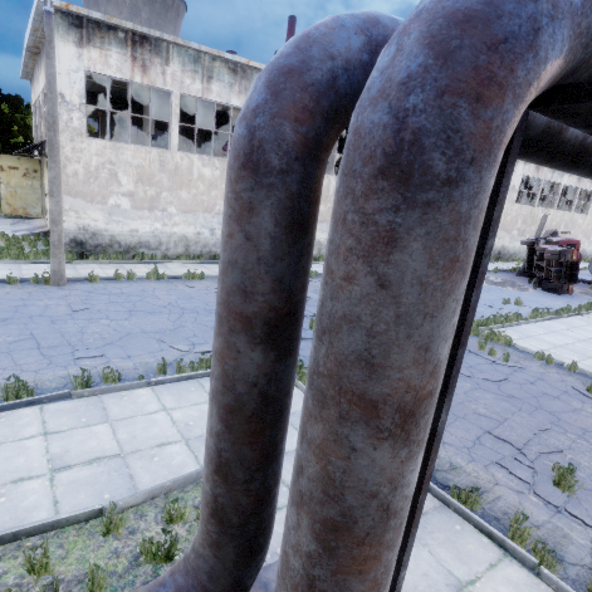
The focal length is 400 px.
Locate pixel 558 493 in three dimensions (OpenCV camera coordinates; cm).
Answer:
(430, 325, 677)

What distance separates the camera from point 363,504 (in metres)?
1.71

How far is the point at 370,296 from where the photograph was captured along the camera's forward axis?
1.51m

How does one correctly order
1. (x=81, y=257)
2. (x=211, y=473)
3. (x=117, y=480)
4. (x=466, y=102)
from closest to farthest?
(x=466, y=102) → (x=211, y=473) → (x=117, y=480) → (x=81, y=257)

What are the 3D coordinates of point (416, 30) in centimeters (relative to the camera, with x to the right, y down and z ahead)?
(41, -90, 142)

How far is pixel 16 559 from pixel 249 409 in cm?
399

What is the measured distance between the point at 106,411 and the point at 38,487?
1.97 m

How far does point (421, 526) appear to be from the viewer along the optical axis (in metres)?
5.67

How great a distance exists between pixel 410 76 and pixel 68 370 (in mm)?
9147

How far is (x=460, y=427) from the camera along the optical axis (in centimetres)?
843

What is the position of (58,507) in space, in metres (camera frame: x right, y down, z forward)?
(-3.10, 2.75, 5.02)

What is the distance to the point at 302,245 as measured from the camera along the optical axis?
2.37 metres

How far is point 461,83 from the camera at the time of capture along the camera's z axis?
134 cm

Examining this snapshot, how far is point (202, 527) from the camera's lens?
2.91 m

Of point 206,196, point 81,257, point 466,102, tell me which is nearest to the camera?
point 466,102

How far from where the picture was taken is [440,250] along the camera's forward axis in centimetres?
145

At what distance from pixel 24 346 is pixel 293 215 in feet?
31.6

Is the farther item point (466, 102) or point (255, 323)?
point (255, 323)

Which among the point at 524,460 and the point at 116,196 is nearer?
the point at 524,460

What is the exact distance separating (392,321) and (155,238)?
20.2 metres

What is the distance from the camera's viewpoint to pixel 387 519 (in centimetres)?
176

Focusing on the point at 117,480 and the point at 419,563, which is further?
the point at 117,480

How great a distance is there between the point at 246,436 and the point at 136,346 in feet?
27.6
